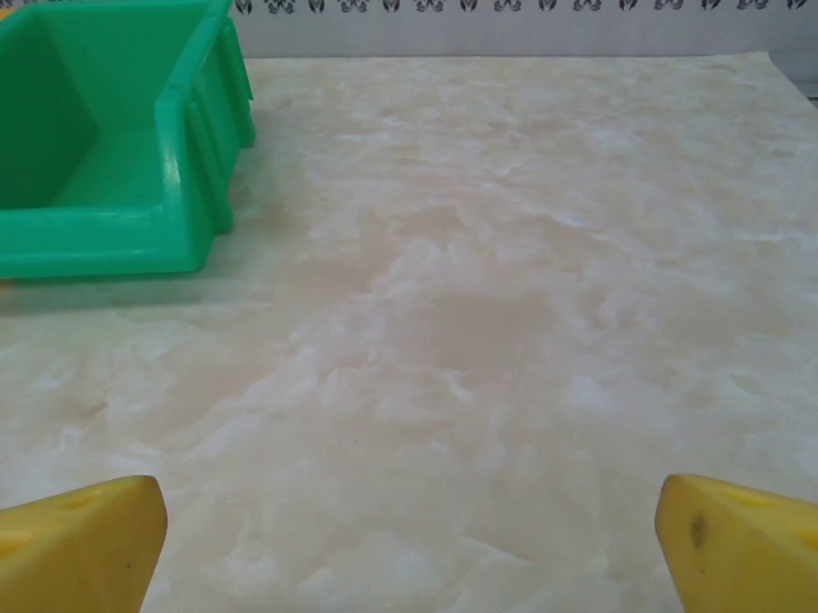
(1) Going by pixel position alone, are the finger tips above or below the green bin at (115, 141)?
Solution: below
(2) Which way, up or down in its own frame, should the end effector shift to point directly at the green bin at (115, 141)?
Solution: up
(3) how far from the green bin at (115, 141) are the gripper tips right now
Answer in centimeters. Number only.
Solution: 34
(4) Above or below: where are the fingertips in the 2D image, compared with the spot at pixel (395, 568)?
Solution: above
